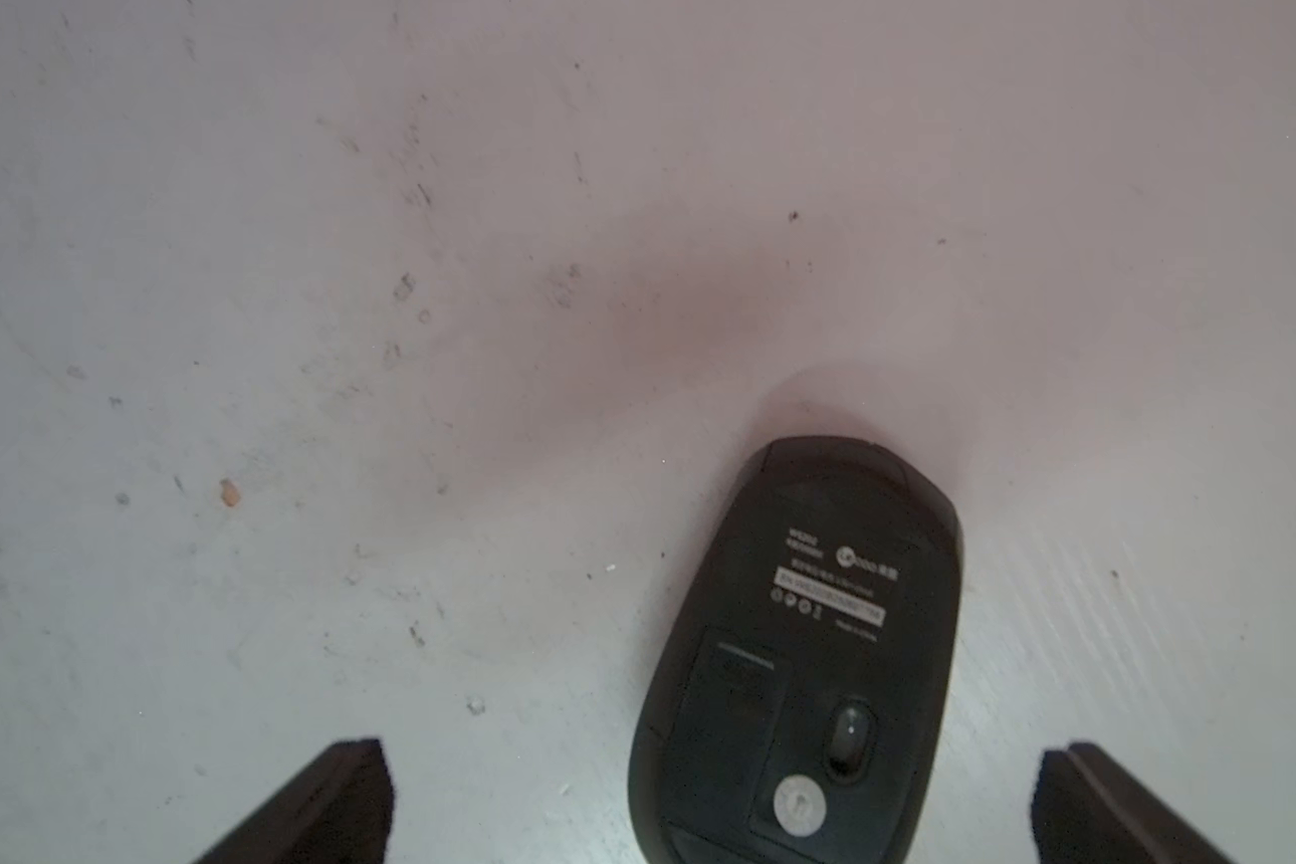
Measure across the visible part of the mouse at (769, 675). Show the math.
True size ≈ 5.9 cm
Endpoints: (665, 643), (941, 730)
Size in pixels = √((941 − 665)² + (730 − 643)²) = 289 px
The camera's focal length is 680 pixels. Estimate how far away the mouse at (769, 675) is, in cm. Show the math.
Distance = focal length × true size ÷ size in pixels = 680 × 5.9 ÷ 289 = 13.9 cm
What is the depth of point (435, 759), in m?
0.167
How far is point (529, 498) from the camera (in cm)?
16.7
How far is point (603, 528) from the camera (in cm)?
16.7
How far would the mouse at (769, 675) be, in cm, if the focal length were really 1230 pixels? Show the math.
Distance = focal length × true size ÷ size in pixels = 1230 × 5.9 ÷ 289 = 25.1 cm
